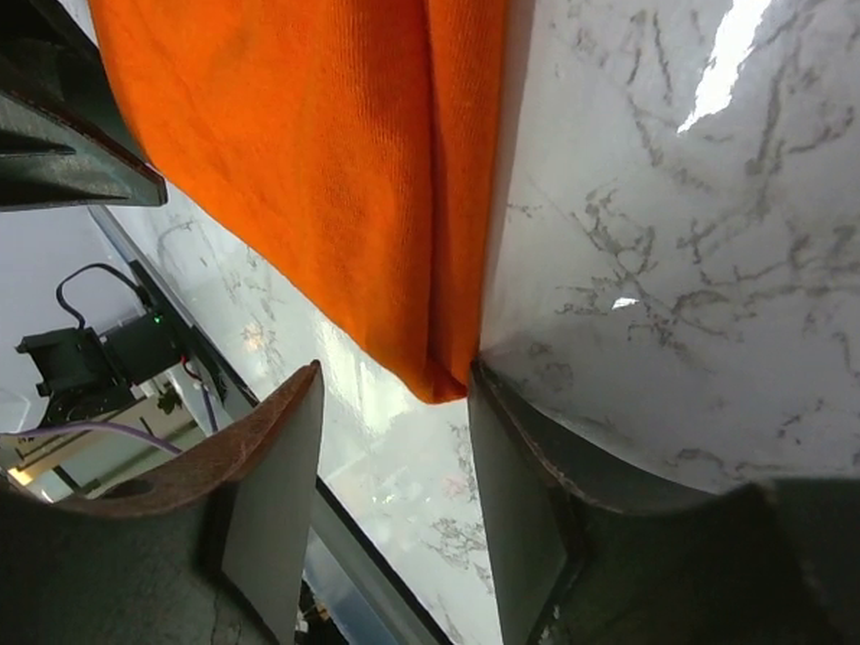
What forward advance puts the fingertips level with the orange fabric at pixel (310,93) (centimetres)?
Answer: 2.3 cm
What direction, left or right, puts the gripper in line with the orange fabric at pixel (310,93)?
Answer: Left
